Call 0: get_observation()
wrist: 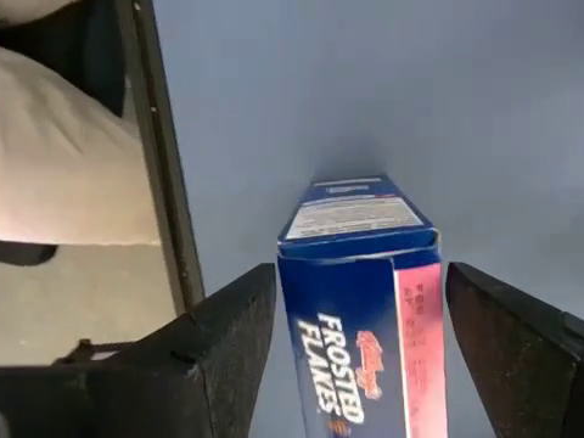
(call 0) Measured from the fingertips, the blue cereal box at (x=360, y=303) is 1 cm away.
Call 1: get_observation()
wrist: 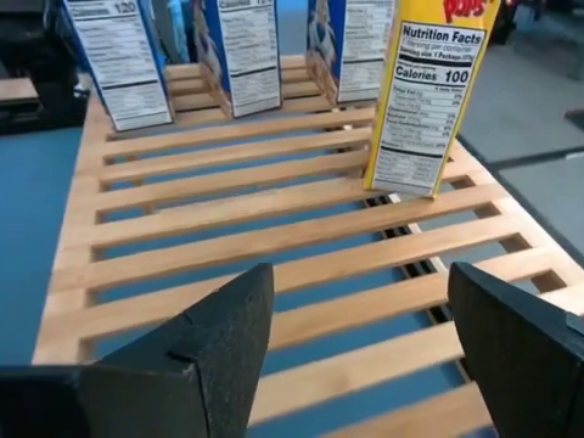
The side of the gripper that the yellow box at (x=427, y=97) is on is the right.
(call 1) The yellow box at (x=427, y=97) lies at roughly 18 cm from the camera.
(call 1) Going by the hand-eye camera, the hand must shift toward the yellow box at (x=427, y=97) up.
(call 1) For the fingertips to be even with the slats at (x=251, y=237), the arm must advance 9 cm.
